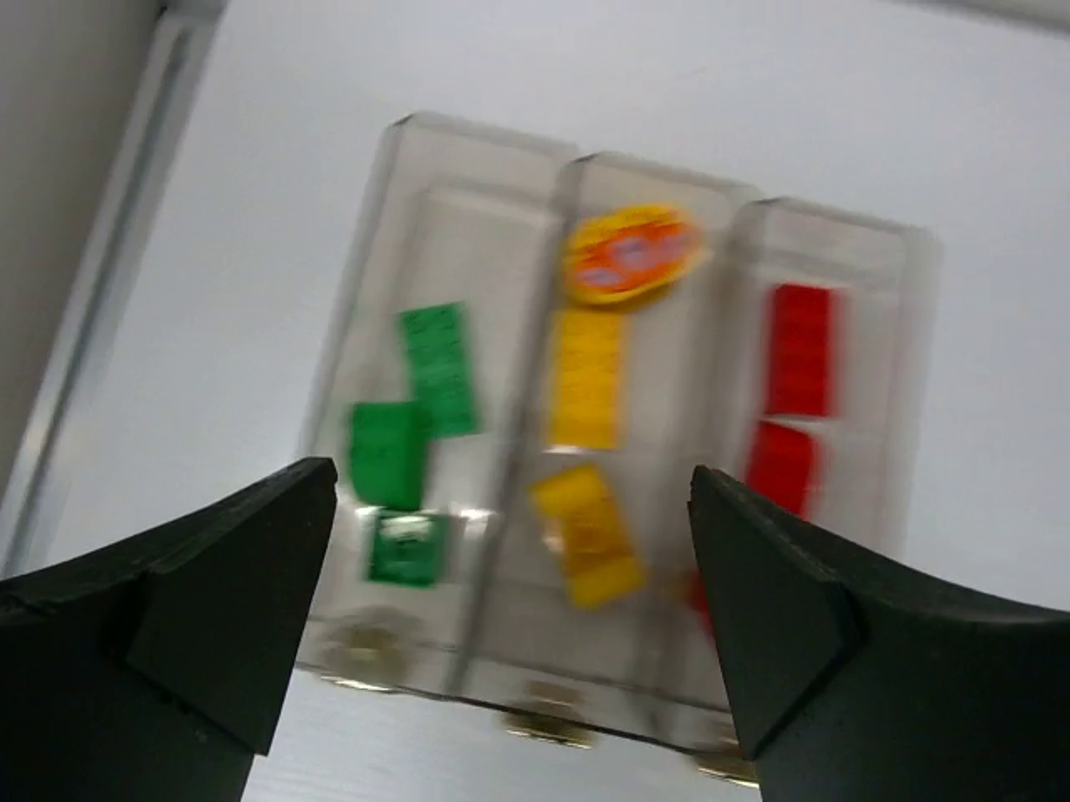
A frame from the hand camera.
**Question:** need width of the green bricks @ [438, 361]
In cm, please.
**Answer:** 3.1 cm wide.

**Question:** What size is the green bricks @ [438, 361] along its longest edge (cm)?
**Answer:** It's 6.4 cm long.

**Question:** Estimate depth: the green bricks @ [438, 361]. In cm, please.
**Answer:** Estimated at 31.5 cm.

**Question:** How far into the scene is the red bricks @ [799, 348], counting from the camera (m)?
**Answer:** Maybe 0.315 m.

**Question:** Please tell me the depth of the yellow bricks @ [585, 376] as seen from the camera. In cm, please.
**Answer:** Its depth is about 30.5 cm.

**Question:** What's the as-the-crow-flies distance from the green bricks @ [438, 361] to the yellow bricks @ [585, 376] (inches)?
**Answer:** Somewhere around 2.8 in.

